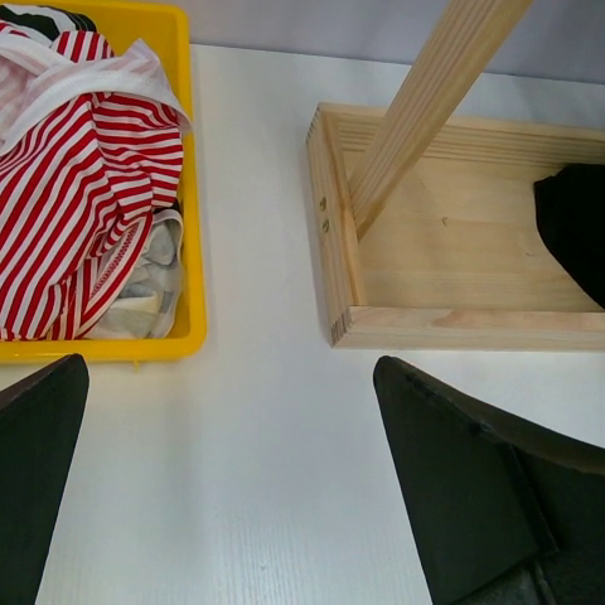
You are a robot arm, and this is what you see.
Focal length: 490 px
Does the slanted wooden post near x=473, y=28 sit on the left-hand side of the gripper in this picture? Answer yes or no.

no

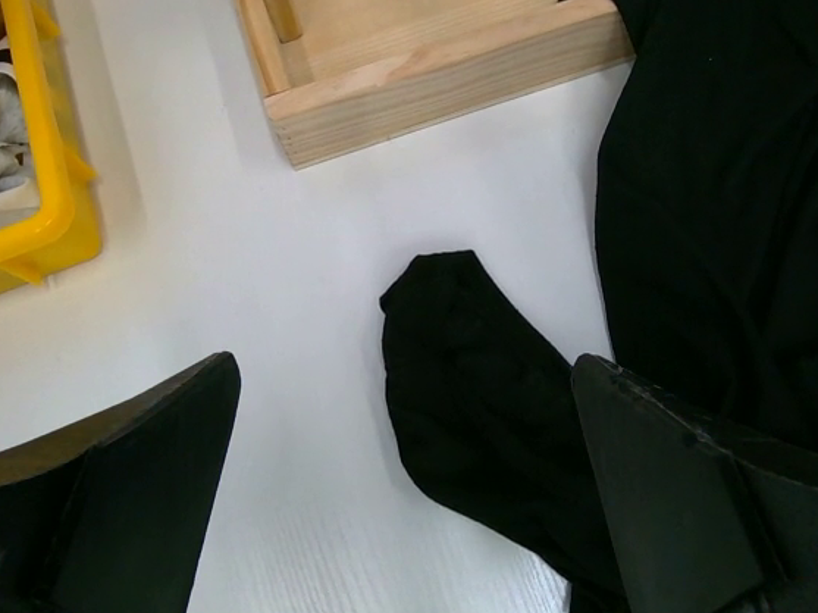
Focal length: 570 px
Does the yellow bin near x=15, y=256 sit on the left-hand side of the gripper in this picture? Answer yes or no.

yes

